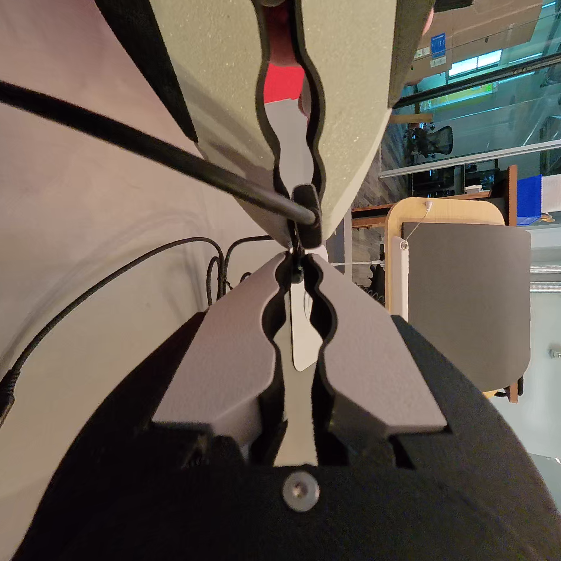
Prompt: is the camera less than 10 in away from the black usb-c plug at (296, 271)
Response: yes

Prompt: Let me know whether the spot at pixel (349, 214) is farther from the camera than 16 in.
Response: yes

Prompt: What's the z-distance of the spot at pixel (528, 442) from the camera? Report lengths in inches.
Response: 148.0 in

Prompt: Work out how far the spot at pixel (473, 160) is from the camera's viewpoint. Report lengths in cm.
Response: 353.7 cm

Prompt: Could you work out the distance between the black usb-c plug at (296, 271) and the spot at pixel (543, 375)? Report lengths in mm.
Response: 5079 mm

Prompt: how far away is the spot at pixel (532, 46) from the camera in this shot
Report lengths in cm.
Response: 379.4 cm

